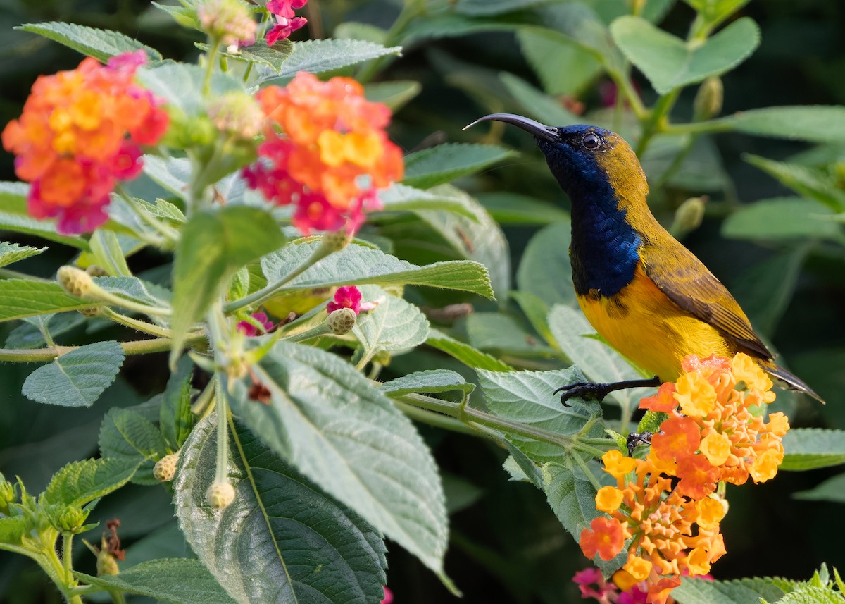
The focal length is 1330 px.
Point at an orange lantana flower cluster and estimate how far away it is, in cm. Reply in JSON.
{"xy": [686, 474], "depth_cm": 26.7}
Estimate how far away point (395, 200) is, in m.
0.235
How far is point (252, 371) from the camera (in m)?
0.228
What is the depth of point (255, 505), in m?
0.276
